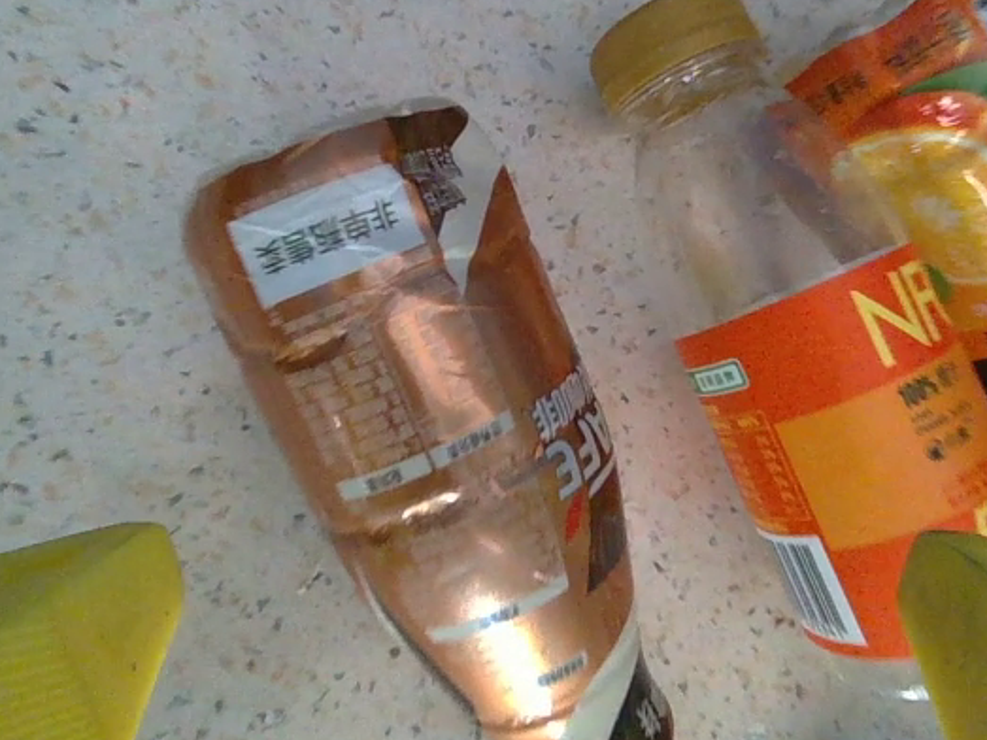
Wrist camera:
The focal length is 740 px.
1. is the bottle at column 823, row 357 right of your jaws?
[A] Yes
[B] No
A
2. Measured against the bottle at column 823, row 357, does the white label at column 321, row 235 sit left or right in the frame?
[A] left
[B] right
A
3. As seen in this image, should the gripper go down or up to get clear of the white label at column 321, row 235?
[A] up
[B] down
B
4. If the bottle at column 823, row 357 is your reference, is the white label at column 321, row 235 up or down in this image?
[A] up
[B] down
A
